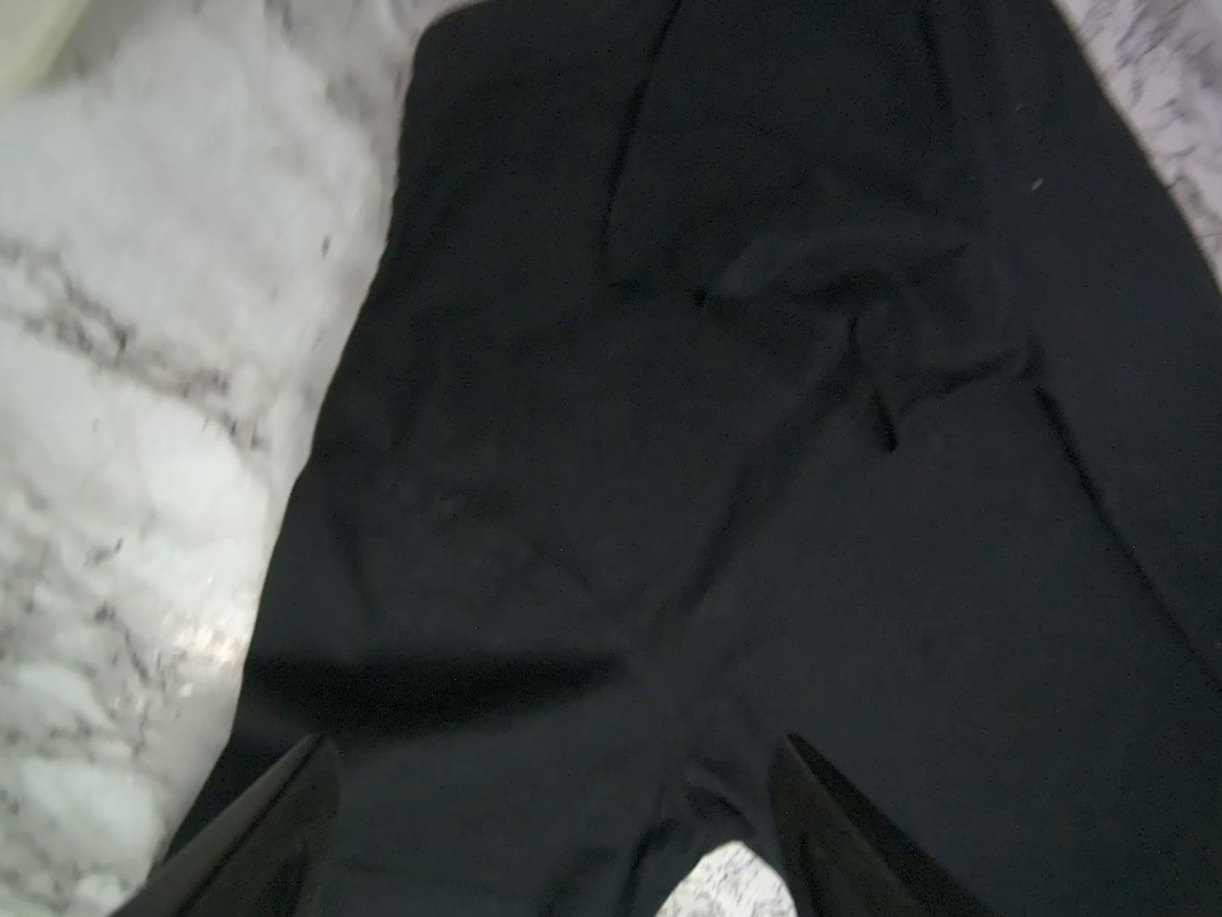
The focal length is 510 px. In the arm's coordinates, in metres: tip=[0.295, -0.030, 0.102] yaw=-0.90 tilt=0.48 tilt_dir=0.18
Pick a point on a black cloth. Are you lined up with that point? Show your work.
Black cloth: pixel (793, 418)
Going straight down, the gripper lands at: (484, 597)
Error right in the image ~ 0.129 m
Error up in the image ~ 0.063 m
Image right, in the arm's axes = (cos(yaw), sin(yaw)) = (cos(-0.90), sin(-0.90)) = (0.622, -0.783)
Image up, in the arm's axes = (-sin(yaw), cos(yaw)) = (0.783, 0.622)
Move = error right * image right + error up * image up = 0.129 * (0.622, -0.783) + 0.063 * (0.783, 0.622) = (0.130, -0.062) m
Target = tip + move = (0.295, -0.030) + (0.130, -0.062) = (0.425, -0.092) m
Length of the move = sqrt(0.130**2 + (-0.062)**2) = 0.144 m
Lined up (within 0.02 m)? 0.144 >= 0.02, so no
